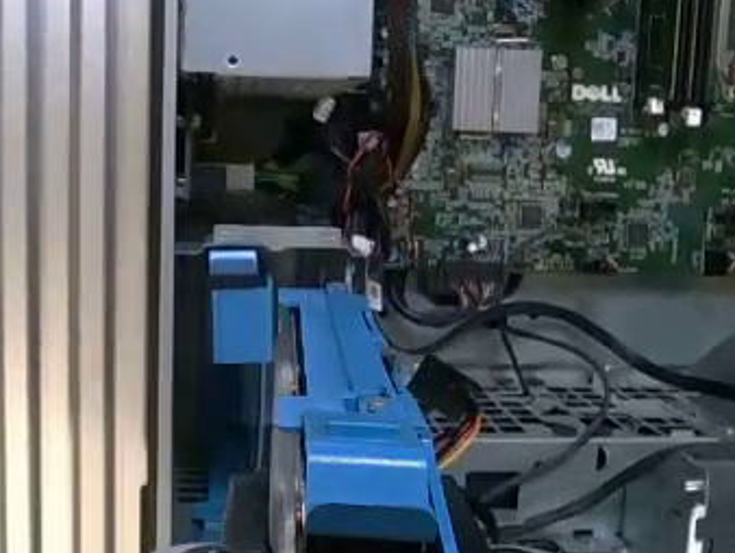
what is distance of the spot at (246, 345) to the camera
298 mm.
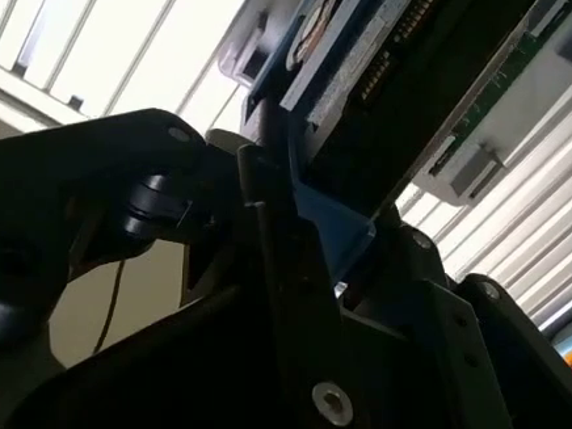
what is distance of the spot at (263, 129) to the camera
142 mm.
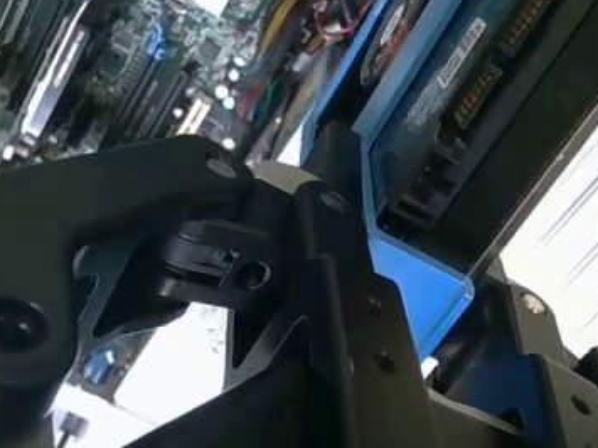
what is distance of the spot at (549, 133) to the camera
116 mm.
